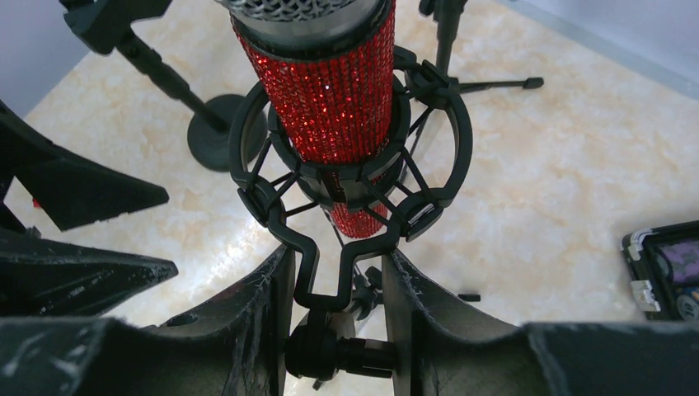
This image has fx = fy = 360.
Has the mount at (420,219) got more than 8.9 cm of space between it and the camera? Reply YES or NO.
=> YES.
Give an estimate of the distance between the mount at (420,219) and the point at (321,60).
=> About 7 cm.
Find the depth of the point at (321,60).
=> About 8 cm.
